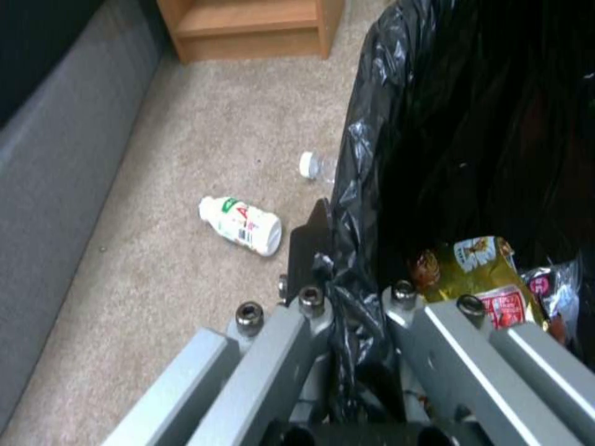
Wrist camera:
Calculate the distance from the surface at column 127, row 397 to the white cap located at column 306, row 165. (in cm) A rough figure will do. 36 cm
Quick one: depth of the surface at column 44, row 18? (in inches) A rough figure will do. About 19 in from the camera.
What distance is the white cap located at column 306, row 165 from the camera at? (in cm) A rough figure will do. It's about 50 cm away.
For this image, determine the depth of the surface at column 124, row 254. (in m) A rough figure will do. That's 0.54 m.
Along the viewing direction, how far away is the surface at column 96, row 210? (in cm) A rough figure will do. The surface at column 96, row 210 sits about 59 cm away.
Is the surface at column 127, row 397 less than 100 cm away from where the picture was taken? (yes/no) yes
